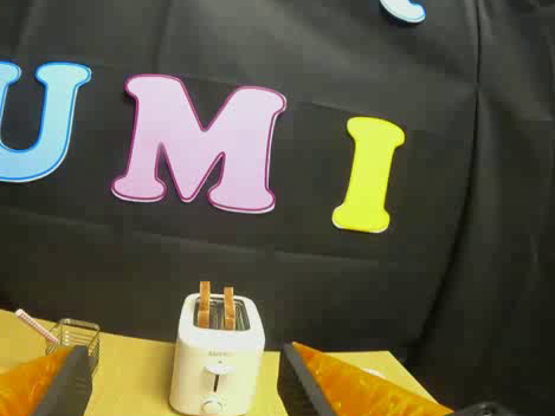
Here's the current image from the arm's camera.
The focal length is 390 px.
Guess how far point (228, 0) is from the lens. 0.812 metres
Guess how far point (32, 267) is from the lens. 0.743 metres
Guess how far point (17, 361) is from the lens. 0.515 metres
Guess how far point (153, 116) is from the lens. 0.779 metres
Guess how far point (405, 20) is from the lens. 0.935 metres
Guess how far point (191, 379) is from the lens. 0.477 metres
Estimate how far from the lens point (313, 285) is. 0.886 metres
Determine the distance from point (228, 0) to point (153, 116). 0.389 metres
